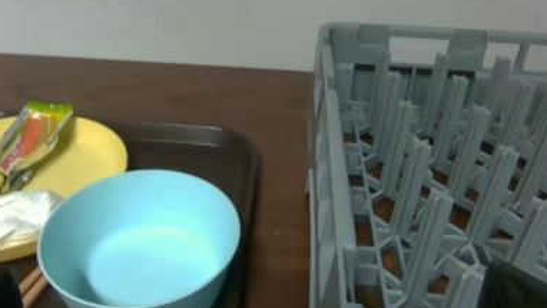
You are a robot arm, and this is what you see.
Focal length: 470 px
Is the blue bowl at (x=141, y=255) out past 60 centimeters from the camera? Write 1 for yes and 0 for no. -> 0
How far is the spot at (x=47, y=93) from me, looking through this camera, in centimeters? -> 51.4 centimeters
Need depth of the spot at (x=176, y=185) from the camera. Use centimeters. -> 32.4 centimeters
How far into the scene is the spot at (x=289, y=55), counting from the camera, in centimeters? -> 58.9 centimeters
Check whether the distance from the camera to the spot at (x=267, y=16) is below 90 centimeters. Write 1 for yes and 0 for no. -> 1
